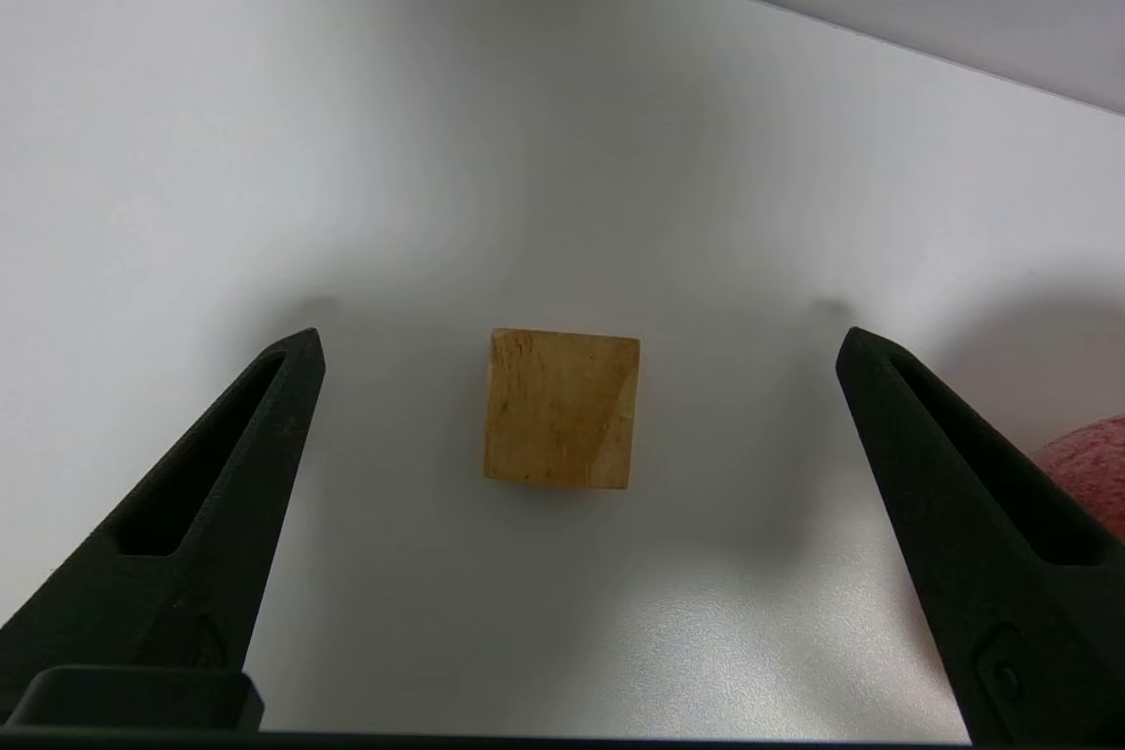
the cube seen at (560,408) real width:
2.5 cm
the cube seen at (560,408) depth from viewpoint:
11.6 cm
